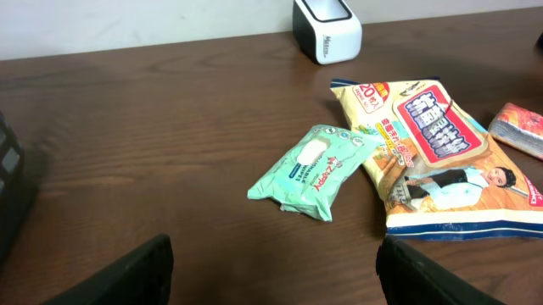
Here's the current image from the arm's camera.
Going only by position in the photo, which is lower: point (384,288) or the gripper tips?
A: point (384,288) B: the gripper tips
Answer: A
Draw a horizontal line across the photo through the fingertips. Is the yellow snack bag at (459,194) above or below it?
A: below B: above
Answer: B
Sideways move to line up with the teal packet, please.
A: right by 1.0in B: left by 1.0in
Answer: A
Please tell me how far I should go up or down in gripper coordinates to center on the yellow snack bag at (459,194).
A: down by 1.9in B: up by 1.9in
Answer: A
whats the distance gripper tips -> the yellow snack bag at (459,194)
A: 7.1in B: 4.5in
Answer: A
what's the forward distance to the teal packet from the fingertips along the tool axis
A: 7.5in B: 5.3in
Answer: B
